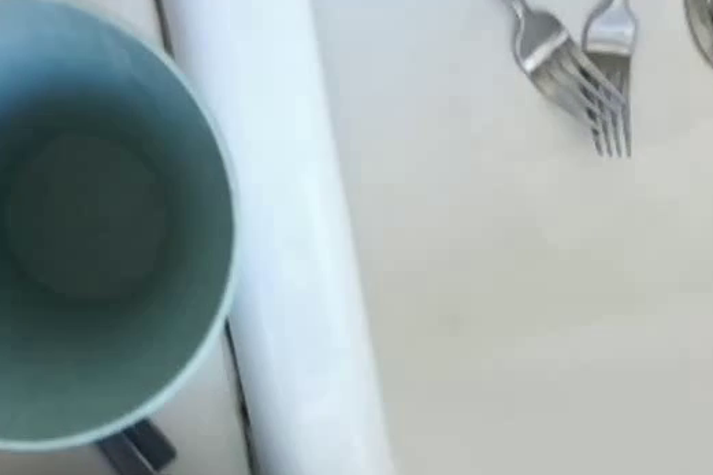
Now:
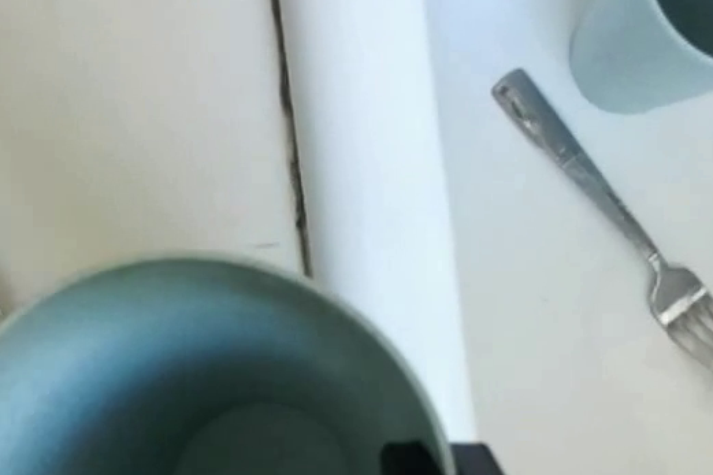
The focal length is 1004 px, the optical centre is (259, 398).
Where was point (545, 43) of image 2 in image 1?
out of view
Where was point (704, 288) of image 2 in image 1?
[565, 31]
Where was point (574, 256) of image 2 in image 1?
[440, 5]
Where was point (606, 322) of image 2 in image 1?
[474, 72]
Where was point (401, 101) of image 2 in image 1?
out of view
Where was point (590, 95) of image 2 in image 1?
out of view
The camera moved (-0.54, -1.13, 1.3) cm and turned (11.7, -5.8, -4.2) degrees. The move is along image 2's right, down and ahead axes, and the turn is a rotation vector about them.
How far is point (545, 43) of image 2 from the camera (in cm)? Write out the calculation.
In image 1: out of view, so can't triangulate
Estimated depth: about 48.9 cm
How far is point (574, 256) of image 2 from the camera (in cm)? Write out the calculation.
In image 1: (440, 5)
Lens distortion: small
With the camera's turn undone = (440, 5) rotated by (-11.7, 5.8, 4.2) degrees = (555, 237)
Parallax in x = 555 - 574 = -19 px
Pixels from centre = 555 - 259 = 296 px
Depth = (focal length * move right - pixels from centre * move ahead) / parallax = (1004 * (-0.54) - 296 * 1.3) / (-19) = (-542.16 - 384.8) / (-19) = -926.96 / (-19) = 48.8 cm
